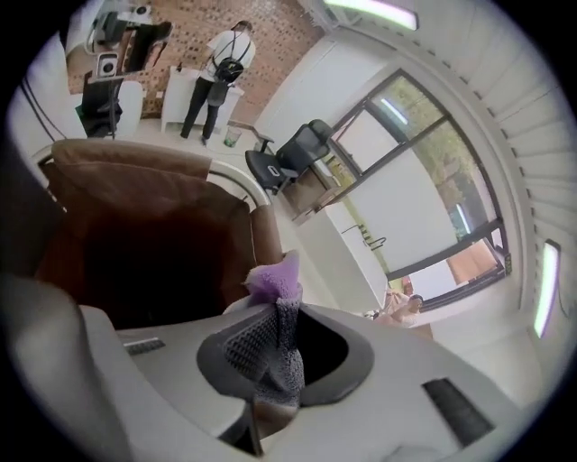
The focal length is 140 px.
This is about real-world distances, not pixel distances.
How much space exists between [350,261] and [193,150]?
8.051 feet

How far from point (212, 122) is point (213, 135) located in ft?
1.49

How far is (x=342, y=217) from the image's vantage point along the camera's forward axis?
191.3 centimetres

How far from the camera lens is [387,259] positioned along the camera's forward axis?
2100mm

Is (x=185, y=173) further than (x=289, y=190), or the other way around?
(x=289, y=190)

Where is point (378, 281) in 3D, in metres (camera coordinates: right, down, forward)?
(1.334, 0.769, 1.789)

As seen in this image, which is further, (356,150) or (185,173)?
(356,150)

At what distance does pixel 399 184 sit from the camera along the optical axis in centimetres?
164.5

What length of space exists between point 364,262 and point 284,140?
2.42 m

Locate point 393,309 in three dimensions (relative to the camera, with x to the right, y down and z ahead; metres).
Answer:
(1.837, 1.384, 1.882)

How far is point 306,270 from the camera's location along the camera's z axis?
69.58 inches

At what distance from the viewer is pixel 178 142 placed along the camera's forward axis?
4.200 feet

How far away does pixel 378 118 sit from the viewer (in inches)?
57.88

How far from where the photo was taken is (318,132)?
1.28 meters

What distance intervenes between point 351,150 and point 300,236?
164.9cm

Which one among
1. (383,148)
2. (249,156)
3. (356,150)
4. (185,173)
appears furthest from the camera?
(356,150)

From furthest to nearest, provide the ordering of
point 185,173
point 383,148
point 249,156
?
point 383,148
point 249,156
point 185,173

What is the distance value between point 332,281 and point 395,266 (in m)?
1.31

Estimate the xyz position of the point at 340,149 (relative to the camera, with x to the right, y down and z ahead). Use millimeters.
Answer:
(831, -1369, 1989)

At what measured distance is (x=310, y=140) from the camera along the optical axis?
1.38 m

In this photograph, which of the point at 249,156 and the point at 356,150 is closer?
the point at 249,156

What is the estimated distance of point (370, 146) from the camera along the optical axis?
1.72 metres

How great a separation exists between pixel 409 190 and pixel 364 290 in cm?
157.9
